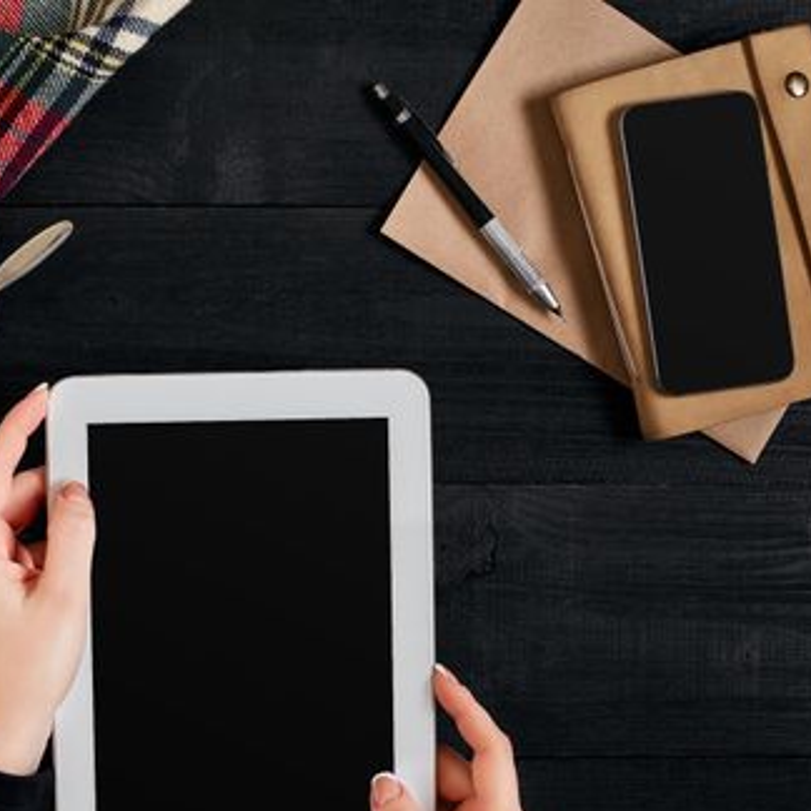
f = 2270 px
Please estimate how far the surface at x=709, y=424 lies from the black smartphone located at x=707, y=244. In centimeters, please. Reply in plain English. Somewhere around 9 centimetres.
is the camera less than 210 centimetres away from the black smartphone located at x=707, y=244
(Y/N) Y
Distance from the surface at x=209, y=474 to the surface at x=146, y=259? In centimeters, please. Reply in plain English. The distance is about 12 centimetres.
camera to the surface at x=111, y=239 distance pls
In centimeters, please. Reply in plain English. 111 centimetres or so.
